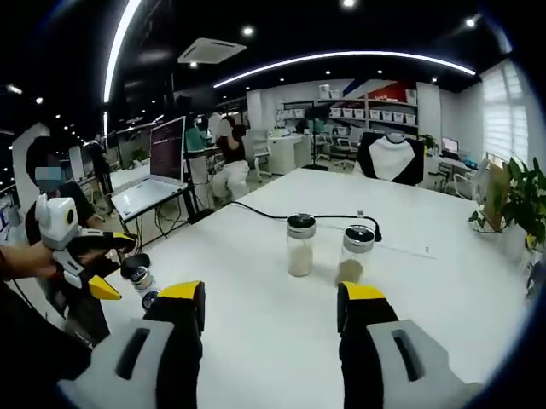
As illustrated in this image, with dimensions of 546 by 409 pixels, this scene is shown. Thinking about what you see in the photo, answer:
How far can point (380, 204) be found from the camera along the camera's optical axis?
604 mm

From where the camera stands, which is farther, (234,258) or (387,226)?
(387,226)

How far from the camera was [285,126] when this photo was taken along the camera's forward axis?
545.9cm

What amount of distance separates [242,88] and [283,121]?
1881mm

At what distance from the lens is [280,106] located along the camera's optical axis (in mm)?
5183

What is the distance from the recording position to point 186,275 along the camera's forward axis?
35.7 cm

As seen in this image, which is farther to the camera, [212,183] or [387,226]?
[212,183]

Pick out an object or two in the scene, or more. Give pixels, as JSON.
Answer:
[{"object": "black cable", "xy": [264, 214]}]

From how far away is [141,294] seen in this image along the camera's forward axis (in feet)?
0.761

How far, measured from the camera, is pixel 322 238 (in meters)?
0.457

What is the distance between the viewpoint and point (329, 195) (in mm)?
707

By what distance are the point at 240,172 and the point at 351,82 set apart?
169.34 inches

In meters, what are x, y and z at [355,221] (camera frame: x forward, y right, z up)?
(0.517, 0.265, -0.053)

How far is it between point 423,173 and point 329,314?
0.940 meters

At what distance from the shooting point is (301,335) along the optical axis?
0.738 feet

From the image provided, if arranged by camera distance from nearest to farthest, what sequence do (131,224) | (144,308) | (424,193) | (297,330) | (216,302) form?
1. (144,308)
2. (297,330)
3. (216,302)
4. (424,193)
5. (131,224)

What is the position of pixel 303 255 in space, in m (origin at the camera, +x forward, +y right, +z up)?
(0.321, 0.061, -0.095)

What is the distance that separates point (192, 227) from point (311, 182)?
1.920ft
